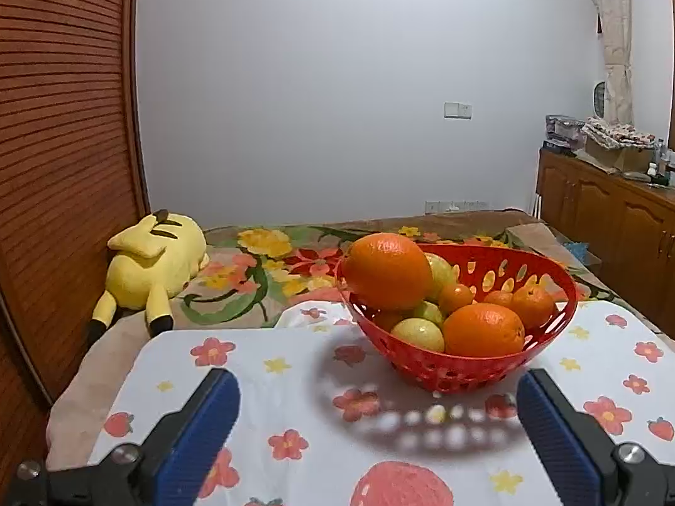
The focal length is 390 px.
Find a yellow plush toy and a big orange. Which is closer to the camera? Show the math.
Yellow plush toy: pixel (157, 268), depth ~ 88.9 cm
Big orange: pixel (391, 271), depth ~ 37.7 cm
Depths: 37.7 < 88.9
Answer: big orange
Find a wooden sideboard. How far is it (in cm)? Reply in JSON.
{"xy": [666, 240], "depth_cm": 133.1}
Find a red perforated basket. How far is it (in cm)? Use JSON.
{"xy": [482, 368], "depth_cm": 30.4}
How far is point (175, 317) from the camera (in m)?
0.876
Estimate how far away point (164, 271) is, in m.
0.907
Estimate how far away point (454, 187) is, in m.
2.349
